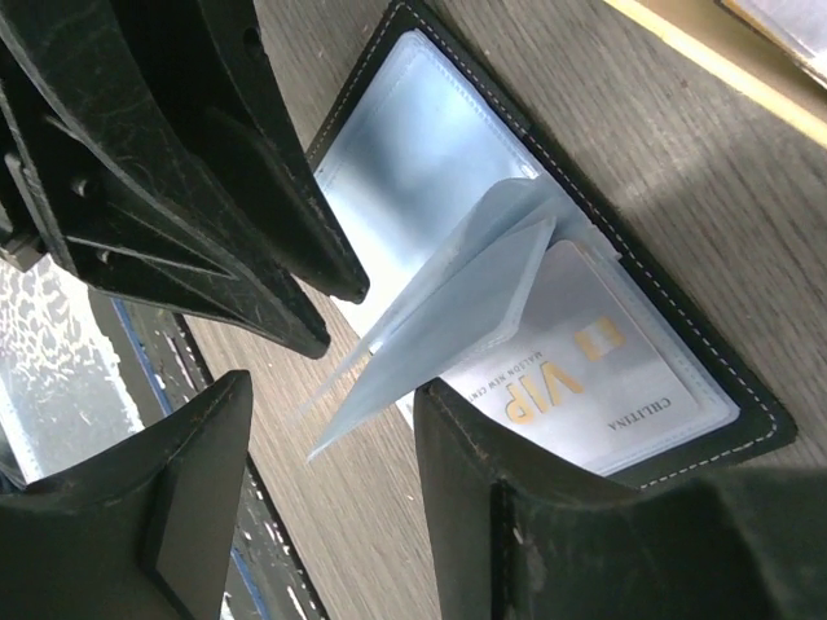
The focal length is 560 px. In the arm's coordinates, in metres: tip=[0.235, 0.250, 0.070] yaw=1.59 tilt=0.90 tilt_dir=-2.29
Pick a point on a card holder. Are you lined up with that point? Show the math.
Card holder: at (760, 430)
Going straight down, the gripper lands at: (392, 356)
Offset right in the image ≈ 0.089 m
Offset up in the image ≈ -0.004 m
Image right, in the arm's axes = (cos(yaw), sin(yaw)) = (cos(1.59), sin(1.59)) = (-0.019, 1.000)
Image up, in the arm's axes = (-sin(yaw), cos(yaw)) = (-1.000, -0.019)
Move = offset right * image right + offset up * image up = 0.089 * (-0.019, 1.000) + (-0.004) * (-1.000, -0.019) = (0.002, 0.089) m
New position = tip + move = (0.235, 0.250) + (0.002, 0.089) = (0.237, 0.339) m
Length of the move = sqrt(0.002^2 + 0.089^2) = 0.089 m
Lined up (within 0.02 m)? 0.089 >= 0.02, so no
